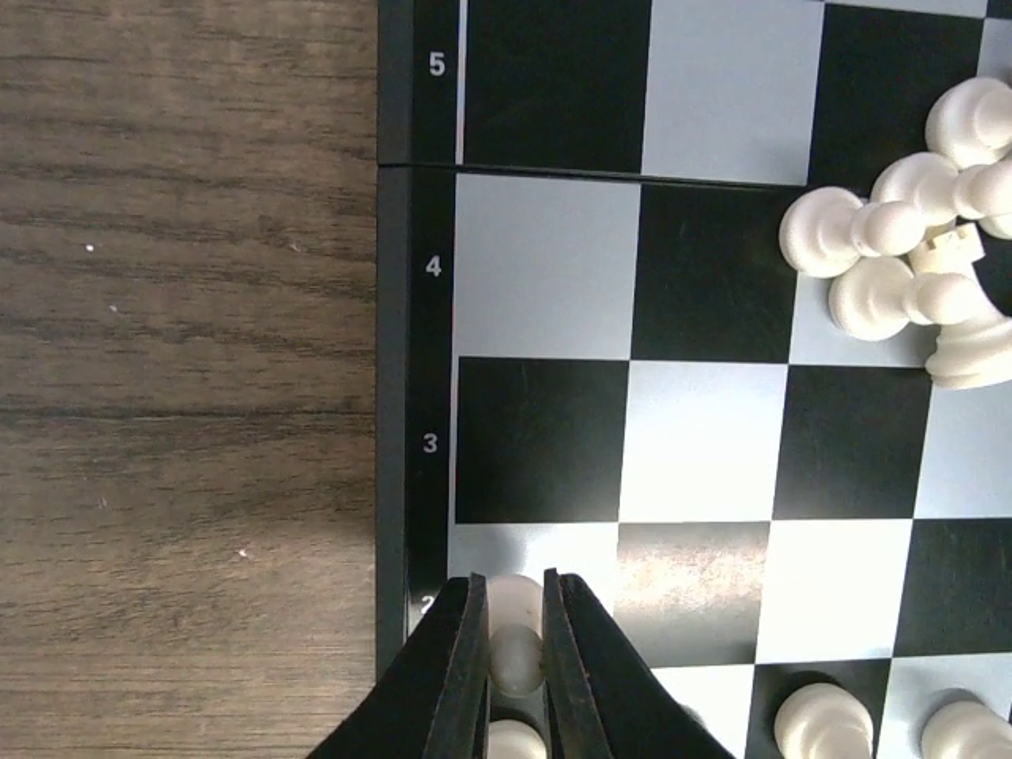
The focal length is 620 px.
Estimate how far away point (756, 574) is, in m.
0.125
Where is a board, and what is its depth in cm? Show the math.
Pixel: (623, 402)
Edges: (378, 379), (928, 379)
Size in pixels = 928 - 378 = 550 px
True size ≈ 10.8 cm
Distance from the camera = focal length · true size / size in pixels = 620 · 10.8 / 550 = 12.2 cm
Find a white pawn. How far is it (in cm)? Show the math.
Pixel: (830, 230)
Edges: (782, 247), (911, 205)
Size in pixels = √((911 - 782)² + (247 - 205)²) = 136 px
True size ≈ 2.3 cm
Distance from the camera = focal length · true size / size in pixels = 620 · 2.3 / 136 = 10.5 cm
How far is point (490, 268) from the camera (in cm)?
11.0
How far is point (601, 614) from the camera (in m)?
0.077
